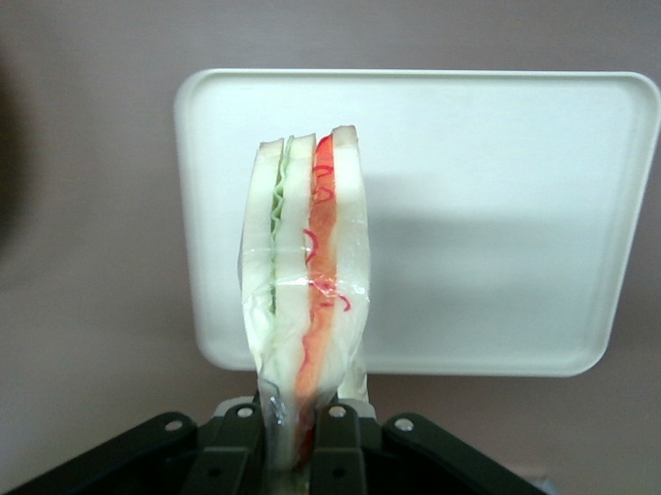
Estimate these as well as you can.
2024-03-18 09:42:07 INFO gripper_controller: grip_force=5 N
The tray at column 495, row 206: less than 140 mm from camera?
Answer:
no
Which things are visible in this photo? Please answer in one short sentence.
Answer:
A wrapped sandwich, a white tray, and a black gripper are visible on a greyish surface.
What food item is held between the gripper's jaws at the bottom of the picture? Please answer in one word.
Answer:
Sandwich
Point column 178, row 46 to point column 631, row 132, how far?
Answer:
366 mm
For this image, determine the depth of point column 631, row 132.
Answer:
318 mm
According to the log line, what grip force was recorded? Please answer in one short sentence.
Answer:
The recorded grip force was 5 N.
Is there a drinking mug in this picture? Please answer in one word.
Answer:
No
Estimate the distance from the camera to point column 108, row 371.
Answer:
402 mm
